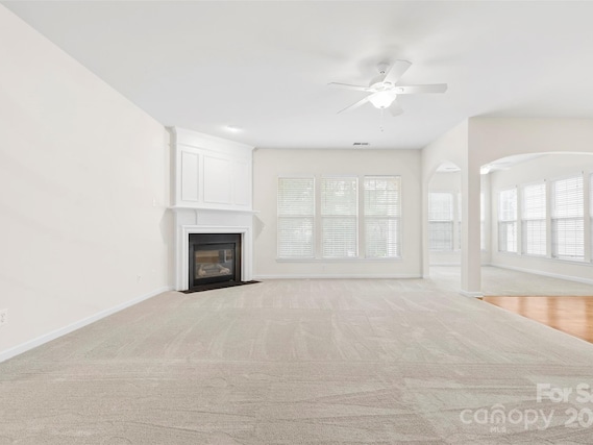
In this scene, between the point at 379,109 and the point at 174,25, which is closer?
the point at 174,25

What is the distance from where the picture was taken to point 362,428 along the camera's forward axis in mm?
1771

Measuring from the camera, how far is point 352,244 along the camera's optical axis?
7.37 m

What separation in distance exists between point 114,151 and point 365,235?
5.03 meters

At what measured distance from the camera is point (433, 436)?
1697mm

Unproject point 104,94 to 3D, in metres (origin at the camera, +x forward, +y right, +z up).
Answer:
(4.13, -2.31, 1.55)

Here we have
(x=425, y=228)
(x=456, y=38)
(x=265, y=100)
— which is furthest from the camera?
(x=425, y=228)

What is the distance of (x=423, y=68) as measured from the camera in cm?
354

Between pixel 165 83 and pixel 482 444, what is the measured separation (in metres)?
4.51

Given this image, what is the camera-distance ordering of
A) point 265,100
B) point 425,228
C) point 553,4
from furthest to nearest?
point 425,228, point 265,100, point 553,4

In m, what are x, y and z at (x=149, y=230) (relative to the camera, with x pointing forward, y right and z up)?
(5.28, -2.27, -0.13)

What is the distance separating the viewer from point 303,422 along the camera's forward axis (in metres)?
1.85

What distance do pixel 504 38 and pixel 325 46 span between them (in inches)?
64.5

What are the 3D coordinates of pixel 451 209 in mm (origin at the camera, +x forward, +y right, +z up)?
(9606, 4576, 366)

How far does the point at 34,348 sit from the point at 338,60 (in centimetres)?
394

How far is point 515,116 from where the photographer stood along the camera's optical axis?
16.5ft

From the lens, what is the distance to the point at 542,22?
274cm

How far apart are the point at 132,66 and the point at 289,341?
3333 millimetres

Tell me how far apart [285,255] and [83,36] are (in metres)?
5.12

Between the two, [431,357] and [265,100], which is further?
[265,100]

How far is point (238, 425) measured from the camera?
6.01 ft

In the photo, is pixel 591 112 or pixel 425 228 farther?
pixel 425 228

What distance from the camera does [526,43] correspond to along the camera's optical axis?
3.04 m
